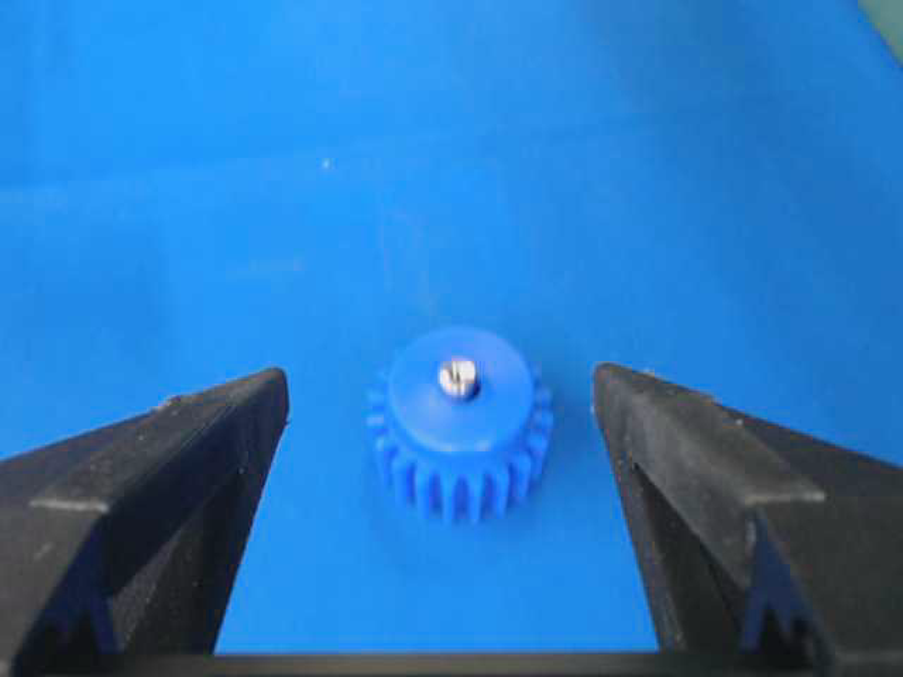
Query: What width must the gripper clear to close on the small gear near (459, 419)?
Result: 6.4 cm
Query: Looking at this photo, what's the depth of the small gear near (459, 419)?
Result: 29.7 cm
